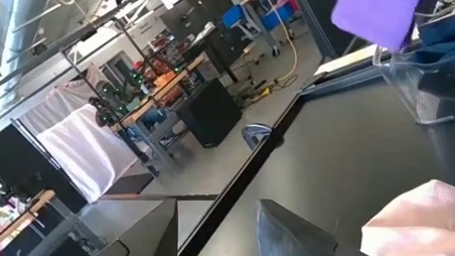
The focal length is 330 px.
Give the along-axis distance from the fingertip plane to the cloth @ (425, 236). I need it in meters. Number only. 0.129
Which horizontal and vertical shift centers the end effector on the cloth @ (425, 236)? I need it in meters. Number only. Count right and up as positive. [+0.179, -0.093]
